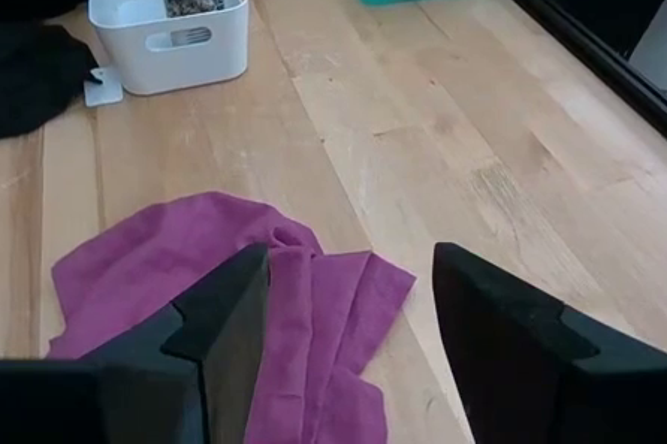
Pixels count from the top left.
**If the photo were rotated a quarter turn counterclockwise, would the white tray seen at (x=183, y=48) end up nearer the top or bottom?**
bottom

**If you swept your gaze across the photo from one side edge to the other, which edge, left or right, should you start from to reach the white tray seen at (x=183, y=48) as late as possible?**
right

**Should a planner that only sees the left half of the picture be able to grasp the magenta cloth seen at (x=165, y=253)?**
yes

